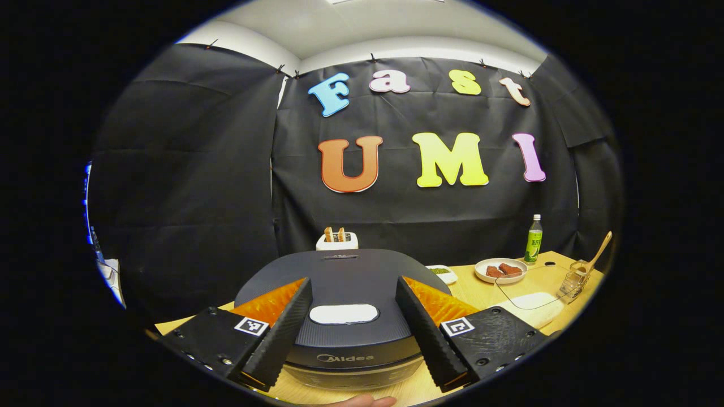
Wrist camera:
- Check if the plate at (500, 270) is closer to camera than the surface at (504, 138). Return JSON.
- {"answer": true}
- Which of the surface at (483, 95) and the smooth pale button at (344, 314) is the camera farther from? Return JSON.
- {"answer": "surface at (483, 95)"}
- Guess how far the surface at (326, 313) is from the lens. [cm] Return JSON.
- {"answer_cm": 11.7}
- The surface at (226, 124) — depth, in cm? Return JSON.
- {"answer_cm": 60.5}
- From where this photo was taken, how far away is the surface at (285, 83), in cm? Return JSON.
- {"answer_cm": 87.6}
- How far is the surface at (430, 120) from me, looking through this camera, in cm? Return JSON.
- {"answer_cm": 72.1}
